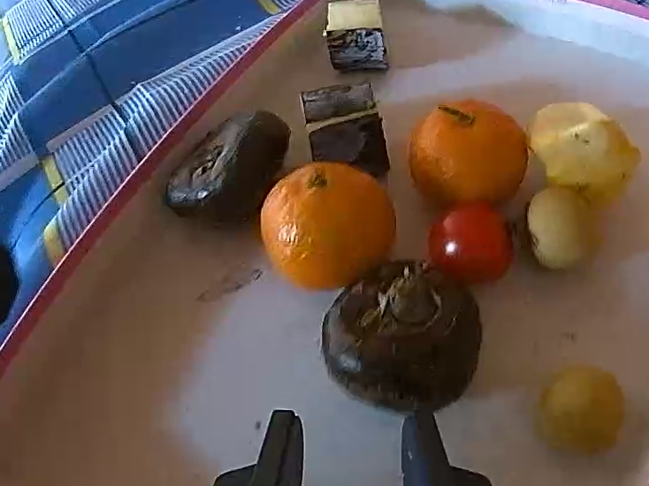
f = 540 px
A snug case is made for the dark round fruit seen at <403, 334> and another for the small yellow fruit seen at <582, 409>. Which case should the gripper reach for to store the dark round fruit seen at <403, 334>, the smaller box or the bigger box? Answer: the bigger box
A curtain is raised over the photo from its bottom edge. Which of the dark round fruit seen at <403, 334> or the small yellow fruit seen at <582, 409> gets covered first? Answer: the small yellow fruit
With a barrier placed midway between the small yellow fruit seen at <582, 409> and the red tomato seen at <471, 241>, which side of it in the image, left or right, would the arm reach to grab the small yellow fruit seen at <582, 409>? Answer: right
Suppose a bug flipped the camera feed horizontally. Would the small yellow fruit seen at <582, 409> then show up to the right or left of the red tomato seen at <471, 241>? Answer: left
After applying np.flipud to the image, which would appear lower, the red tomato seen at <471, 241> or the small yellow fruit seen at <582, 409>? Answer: the red tomato
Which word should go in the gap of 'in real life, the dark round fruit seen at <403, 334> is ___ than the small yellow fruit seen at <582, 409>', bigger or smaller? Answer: bigger
